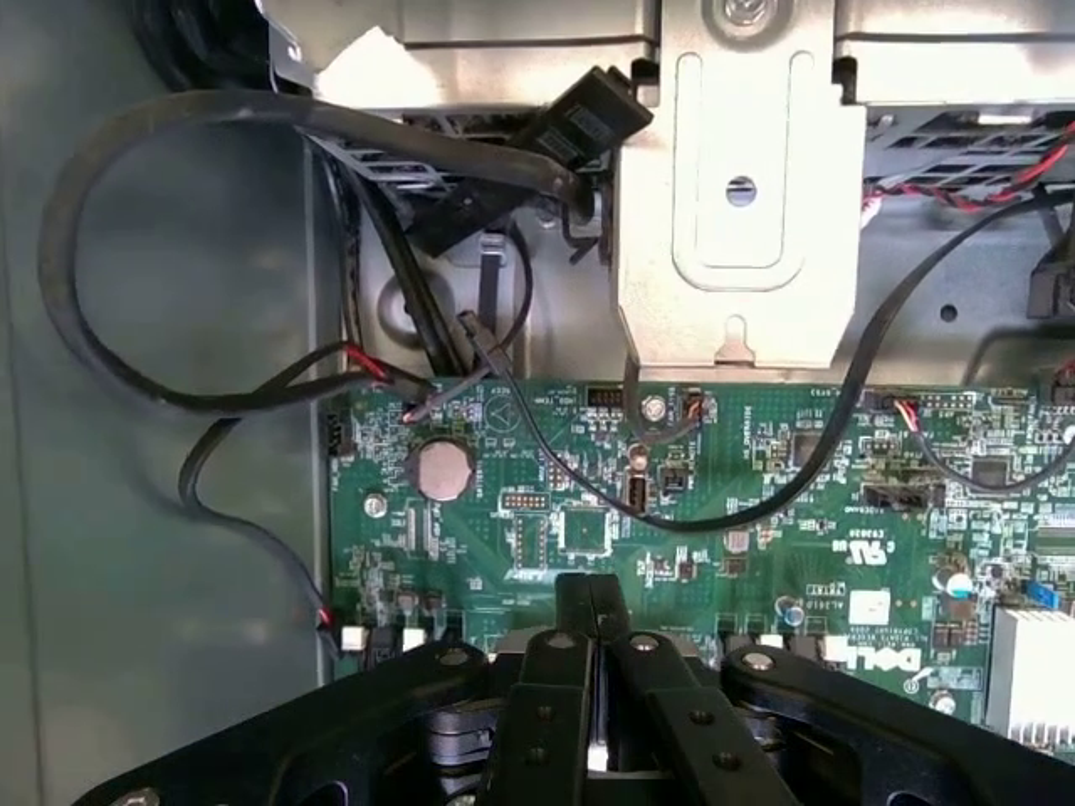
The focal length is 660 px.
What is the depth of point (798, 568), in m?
0.222
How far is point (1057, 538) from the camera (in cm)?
21.5
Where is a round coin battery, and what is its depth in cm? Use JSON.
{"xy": [442, 469], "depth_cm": 22.1}
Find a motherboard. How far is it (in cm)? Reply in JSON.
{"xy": [709, 580], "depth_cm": 22.4}
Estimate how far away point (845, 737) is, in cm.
8.9
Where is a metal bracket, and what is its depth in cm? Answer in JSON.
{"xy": [739, 202], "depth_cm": 13.3}
